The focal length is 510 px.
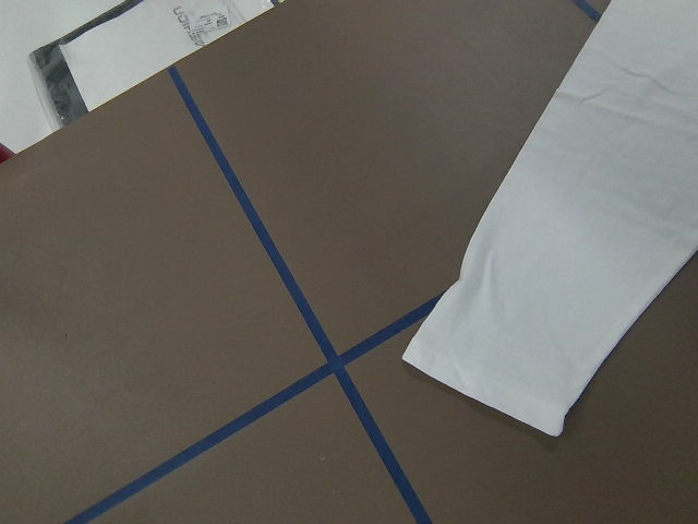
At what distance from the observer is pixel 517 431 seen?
15.06 inches

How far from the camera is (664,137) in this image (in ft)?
1.470

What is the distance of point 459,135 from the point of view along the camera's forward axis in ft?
1.584

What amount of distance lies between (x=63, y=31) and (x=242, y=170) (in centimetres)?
51.3

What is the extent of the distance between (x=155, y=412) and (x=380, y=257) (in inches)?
9.25

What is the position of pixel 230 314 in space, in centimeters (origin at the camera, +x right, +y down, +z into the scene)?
(-10.7, 4.5, 45.5)

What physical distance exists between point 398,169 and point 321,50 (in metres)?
0.175

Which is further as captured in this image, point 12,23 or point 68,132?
point 12,23

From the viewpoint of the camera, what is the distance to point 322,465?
1.301 feet

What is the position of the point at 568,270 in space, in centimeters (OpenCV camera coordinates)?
(18.1, 0.4, 41.9)

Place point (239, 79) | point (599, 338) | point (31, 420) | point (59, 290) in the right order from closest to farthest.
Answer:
point (599, 338) < point (31, 420) < point (59, 290) < point (239, 79)

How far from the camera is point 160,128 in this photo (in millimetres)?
546

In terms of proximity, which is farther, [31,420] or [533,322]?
[31,420]

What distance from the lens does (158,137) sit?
54.2 centimetres

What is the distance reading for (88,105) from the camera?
71.6cm

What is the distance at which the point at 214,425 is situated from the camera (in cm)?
42.2

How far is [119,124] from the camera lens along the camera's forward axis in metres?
0.557

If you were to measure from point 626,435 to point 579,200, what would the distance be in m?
0.193

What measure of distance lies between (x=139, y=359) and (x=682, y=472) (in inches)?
17.26

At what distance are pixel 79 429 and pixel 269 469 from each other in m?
0.177

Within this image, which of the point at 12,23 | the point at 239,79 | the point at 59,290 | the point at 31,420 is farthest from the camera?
the point at 12,23

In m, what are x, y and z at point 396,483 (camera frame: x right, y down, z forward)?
(0.035, 0.165, 0.384)

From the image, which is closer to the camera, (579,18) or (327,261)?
(327,261)
